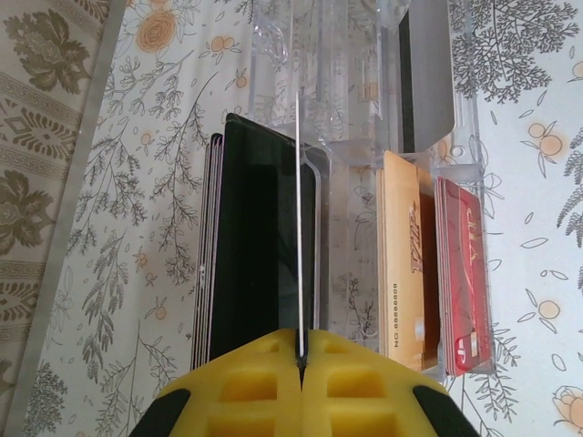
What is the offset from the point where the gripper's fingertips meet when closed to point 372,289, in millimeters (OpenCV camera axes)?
(44, 7, 117)

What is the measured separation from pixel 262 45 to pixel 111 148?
5.85 inches

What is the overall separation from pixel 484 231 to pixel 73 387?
0.986 feet

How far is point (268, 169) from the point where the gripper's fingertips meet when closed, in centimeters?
6.8

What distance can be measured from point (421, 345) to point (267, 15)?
0.25 m

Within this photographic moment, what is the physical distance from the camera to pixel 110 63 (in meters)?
0.32

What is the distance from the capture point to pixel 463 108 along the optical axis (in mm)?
214

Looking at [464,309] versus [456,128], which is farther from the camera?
[456,128]

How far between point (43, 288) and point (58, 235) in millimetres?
47

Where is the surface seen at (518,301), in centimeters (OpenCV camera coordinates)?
(11.9, 4.4, 18.7)

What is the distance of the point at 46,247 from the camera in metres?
0.31

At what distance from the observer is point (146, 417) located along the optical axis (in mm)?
56

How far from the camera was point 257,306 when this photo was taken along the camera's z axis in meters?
0.13

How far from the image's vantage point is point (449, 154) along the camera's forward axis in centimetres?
21.1

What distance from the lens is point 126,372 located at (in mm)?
250

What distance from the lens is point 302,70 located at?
25.0cm

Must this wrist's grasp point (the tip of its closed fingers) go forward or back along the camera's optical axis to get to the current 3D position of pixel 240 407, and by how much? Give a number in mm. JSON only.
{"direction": "back", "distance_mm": 35}

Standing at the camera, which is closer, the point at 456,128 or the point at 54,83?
the point at 456,128

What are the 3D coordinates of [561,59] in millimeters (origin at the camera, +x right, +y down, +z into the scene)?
(153, -92, 202)

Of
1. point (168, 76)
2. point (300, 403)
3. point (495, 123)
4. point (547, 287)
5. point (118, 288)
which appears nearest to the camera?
point (300, 403)

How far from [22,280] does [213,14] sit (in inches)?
10.73

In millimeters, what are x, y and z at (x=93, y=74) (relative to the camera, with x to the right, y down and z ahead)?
(-189, -136, 329)

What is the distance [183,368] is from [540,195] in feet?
0.80

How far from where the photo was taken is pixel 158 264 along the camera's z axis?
258 millimetres

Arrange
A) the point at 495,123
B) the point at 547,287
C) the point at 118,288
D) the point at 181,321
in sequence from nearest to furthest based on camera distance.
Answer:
the point at 547,287
the point at 495,123
the point at 181,321
the point at 118,288

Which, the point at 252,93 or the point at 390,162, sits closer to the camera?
the point at 390,162

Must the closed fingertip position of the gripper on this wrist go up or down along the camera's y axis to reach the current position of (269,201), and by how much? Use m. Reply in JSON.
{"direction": "up", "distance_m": 0.041}
